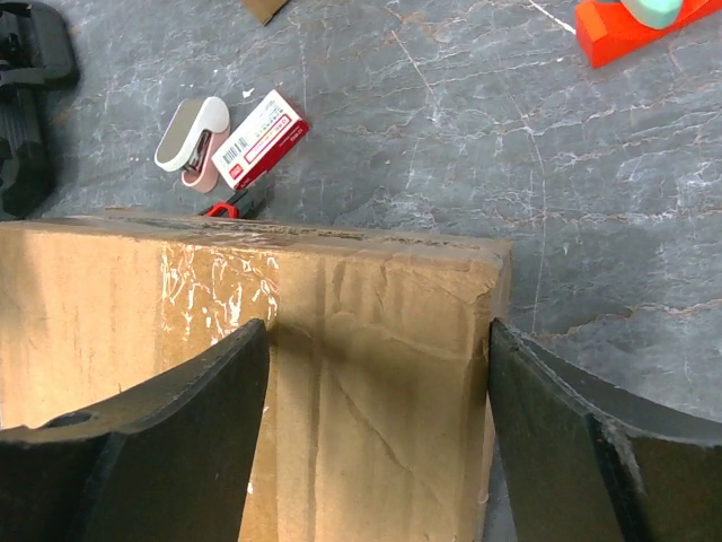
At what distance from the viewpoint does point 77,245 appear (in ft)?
0.571

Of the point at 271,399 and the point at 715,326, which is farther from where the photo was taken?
the point at 715,326

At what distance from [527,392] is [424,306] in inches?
1.61

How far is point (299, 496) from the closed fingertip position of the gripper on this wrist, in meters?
0.059

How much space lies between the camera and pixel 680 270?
222 millimetres

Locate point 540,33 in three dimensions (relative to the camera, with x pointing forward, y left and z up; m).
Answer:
(0.281, -0.106, 0.140)

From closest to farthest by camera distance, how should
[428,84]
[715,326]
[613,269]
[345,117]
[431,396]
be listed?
1. [431,396]
2. [715,326]
3. [613,269]
4. [428,84]
5. [345,117]

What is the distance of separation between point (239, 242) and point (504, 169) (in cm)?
17.0

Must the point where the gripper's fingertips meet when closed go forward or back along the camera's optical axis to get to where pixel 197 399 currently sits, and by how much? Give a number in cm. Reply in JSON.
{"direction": "back", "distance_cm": 5.8}

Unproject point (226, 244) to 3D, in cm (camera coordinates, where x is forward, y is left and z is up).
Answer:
(15.9, 4.3, 0.9)

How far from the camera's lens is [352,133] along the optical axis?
32.5 centimetres

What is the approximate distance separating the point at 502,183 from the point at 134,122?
13.04 inches

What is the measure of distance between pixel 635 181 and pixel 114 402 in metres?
0.248

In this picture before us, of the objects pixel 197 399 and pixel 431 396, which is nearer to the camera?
pixel 197 399

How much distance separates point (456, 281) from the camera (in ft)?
0.436

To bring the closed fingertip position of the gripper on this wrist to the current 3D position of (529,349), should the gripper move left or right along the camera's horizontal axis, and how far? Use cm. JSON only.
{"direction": "right", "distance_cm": 3.5}

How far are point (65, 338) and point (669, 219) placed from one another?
266 mm

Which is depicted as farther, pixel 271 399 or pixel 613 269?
pixel 613 269

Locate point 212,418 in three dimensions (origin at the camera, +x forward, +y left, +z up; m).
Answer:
(0.100, 0.030, -0.030)

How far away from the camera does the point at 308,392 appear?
0.494 ft

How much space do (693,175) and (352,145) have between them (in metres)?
0.195

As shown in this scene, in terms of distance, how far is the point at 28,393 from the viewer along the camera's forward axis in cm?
19.1

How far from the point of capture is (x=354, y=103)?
0.331 m

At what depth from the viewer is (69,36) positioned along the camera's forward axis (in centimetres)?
51.5

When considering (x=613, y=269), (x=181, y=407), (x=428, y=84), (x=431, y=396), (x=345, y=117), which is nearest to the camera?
(x=181, y=407)

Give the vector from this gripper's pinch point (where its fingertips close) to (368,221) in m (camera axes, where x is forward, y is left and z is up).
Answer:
(0.155, 0.000, 0.048)

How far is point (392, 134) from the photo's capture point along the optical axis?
31.1 cm
